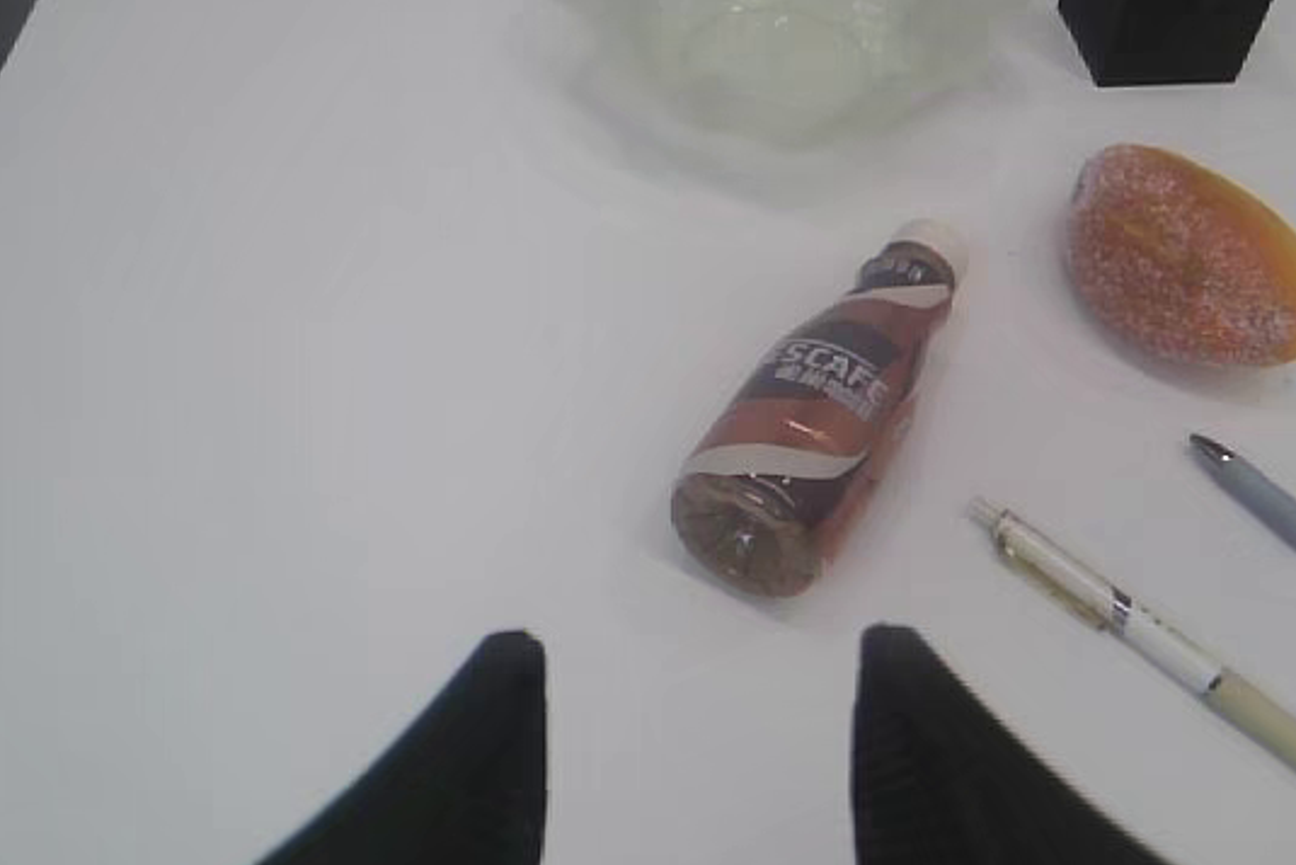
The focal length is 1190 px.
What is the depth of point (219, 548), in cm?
41.8
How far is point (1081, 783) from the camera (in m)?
0.374
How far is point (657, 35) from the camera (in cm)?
59.8
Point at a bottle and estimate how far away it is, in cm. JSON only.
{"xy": [824, 408], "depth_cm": 38.7}
